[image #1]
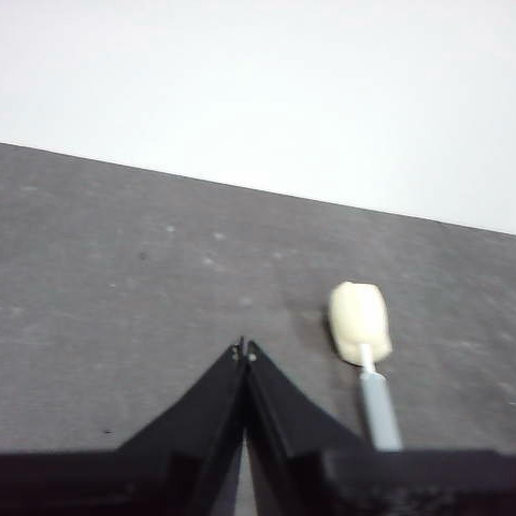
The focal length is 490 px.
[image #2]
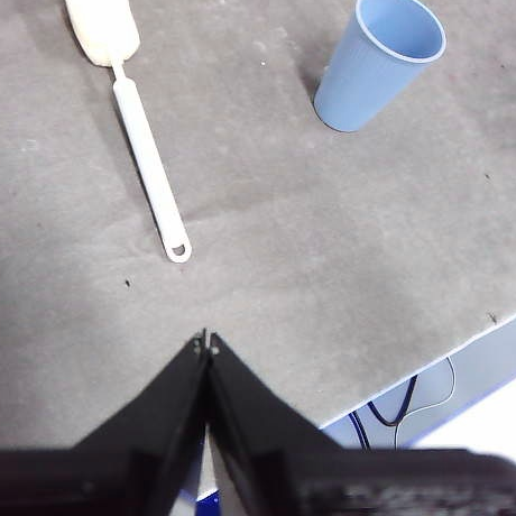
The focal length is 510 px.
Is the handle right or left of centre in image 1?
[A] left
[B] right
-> B
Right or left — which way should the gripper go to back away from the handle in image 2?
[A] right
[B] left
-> A
